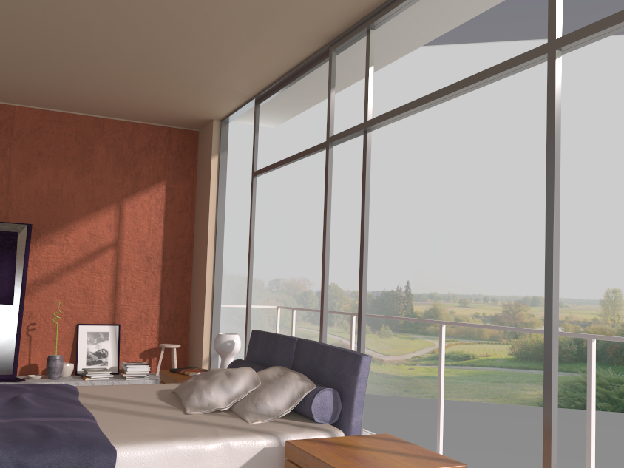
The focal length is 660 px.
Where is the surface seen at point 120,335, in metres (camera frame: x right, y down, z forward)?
(-2.16, 1.14, 7.36)

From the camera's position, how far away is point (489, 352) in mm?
22593

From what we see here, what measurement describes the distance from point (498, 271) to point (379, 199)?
16.2ft

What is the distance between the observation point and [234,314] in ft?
81.9

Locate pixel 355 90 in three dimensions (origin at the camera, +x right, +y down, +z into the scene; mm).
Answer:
(1614, -5354, 24639)

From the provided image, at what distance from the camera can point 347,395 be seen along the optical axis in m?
3.49

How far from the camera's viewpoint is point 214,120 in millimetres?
7400

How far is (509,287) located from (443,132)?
19.6ft

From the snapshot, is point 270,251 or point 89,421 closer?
point 89,421

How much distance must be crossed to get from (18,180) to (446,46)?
19.8 m

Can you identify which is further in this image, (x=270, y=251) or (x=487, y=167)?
(x=270, y=251)

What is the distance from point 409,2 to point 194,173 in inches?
169

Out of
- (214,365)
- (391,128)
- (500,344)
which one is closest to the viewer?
(214,365)

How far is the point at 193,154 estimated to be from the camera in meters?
7.86

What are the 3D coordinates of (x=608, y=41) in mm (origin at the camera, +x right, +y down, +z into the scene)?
(10124, -6593, 22651)

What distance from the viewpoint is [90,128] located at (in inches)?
290

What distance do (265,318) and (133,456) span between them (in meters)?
21.9

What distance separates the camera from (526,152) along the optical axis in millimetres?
22930

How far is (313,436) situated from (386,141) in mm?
21584

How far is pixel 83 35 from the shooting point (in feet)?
16.6

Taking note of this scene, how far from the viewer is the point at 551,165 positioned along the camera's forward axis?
2.91 meters

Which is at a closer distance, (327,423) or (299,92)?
(327,423)

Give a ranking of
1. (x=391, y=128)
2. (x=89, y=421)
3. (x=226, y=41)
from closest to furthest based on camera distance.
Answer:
(x=89, y=421)
(x=226, y=41)
(x=391, y=128)
